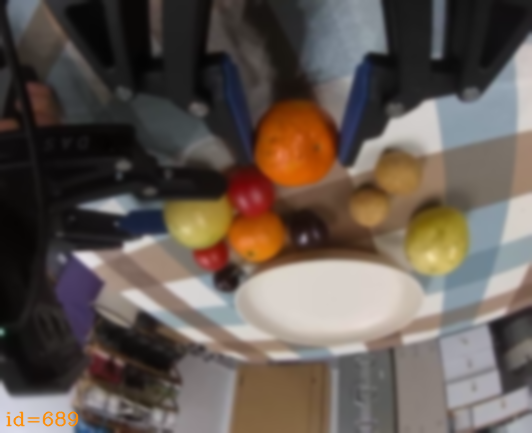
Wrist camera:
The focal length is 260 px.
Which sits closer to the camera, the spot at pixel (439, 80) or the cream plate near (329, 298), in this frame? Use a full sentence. Between the spot at pixel (439, 80) and the cream plate near (329, 298), the one more in the foreground is the spot at pixel (439, 80).
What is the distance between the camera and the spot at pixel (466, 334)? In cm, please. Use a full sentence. Relative to the camera, the spot at pixel (466, 334) sits at a depth of 108.3 cm.
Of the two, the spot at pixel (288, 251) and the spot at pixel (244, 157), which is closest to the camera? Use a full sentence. Of the spot at pixel (244, 157) and the spot at pixel (288, 251), the one nearer the lens is the spot at pixel (244, 157).
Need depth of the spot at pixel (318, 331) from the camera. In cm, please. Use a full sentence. The spot at pixel (318, 331) lies at roughly 31.9 cm from the camera.
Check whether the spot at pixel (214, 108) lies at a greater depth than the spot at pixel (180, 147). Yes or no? no
